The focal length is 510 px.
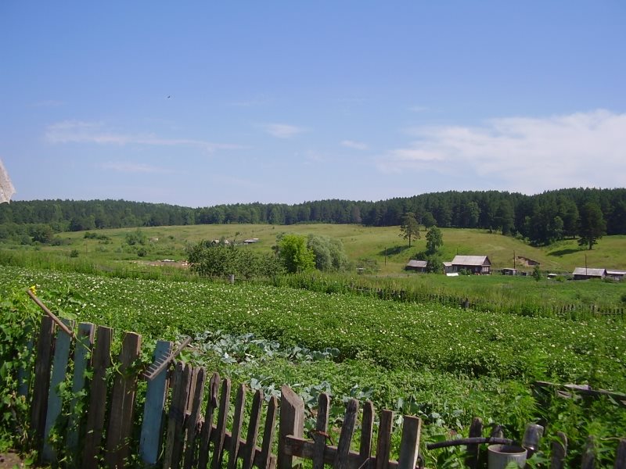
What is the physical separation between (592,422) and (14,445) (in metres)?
4.81

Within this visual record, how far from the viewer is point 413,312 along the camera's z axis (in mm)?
19906

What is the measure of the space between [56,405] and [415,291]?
72.6ft

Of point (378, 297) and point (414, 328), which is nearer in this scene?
point (414, 328)

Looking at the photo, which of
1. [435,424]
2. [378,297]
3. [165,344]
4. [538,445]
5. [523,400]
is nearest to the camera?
[538,445]

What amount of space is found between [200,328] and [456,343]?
21.4 feet

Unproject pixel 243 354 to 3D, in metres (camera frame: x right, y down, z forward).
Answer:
(-1.37, 2.38, 10.13)

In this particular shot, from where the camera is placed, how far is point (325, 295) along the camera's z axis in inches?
955

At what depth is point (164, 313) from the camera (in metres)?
14.8

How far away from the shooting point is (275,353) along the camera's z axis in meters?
10.9

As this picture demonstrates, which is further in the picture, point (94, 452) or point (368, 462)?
point (94, 452)

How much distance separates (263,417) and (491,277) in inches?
2954

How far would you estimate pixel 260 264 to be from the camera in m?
46.2

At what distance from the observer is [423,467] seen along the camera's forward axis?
8.75 ft

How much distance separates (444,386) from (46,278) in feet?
68.1

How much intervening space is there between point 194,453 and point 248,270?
121 ft

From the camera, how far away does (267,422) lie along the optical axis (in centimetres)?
319

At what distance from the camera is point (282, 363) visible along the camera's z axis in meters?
9.19

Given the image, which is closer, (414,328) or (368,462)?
(368,462)

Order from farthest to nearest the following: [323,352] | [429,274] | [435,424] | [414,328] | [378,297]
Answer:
[429,274]
[378,297]
[414,328]
[323,352]
[435,424]

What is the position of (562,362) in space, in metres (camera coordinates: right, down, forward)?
(5.32, 2.73, 10.94)

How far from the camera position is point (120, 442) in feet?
13.3

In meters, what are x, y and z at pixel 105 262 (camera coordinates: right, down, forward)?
(-14.41, 1.93, 35.53)
